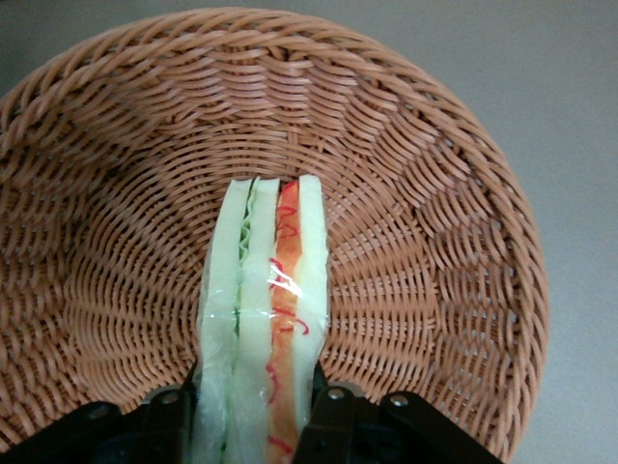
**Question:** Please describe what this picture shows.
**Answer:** A black gripper holds a plastic-wrapped sandwich with red and orange filling over a round, brown woven basket on a plain grey surface.

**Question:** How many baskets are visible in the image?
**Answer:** There is one basket.

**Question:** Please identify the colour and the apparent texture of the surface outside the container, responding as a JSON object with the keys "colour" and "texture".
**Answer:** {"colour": "grey", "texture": "smooth and plain"}

**Question:** For this photo, is pixel (491,384) or the sandwich at (266,319) closer to the camera?
**Answer:** the sandwich at (266,319)

